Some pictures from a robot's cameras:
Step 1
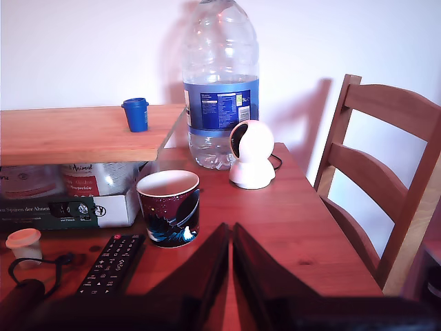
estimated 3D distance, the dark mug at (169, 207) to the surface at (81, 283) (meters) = 0.133
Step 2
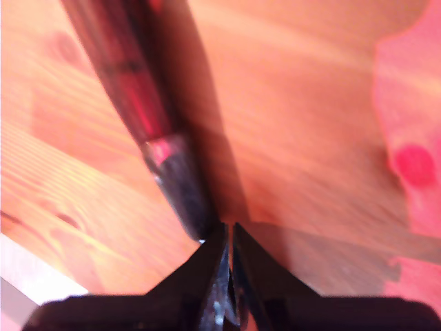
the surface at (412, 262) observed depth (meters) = 0.122
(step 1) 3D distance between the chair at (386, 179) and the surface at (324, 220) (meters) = 0.178
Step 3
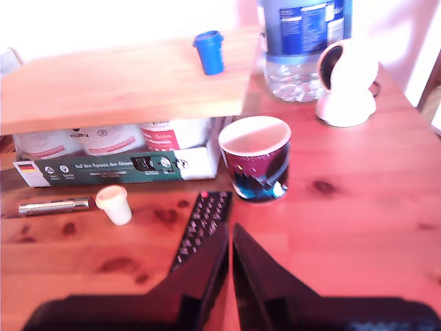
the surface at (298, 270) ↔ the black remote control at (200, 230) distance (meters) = 0.109
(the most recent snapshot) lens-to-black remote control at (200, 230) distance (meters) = 0.343
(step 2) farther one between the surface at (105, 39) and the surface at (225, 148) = surface at (225, 148)
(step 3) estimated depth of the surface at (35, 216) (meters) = 0.458
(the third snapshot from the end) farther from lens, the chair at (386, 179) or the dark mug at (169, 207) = chair
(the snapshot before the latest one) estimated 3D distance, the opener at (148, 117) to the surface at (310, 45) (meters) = 0.067
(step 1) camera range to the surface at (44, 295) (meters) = 0.349
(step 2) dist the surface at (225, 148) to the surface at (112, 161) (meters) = 0.066
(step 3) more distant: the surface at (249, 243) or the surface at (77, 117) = surface at (77, 117)
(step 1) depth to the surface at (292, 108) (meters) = 0.820
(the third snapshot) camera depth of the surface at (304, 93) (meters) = 0.587
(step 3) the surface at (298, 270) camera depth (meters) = 0.312
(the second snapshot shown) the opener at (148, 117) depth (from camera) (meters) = 0.125
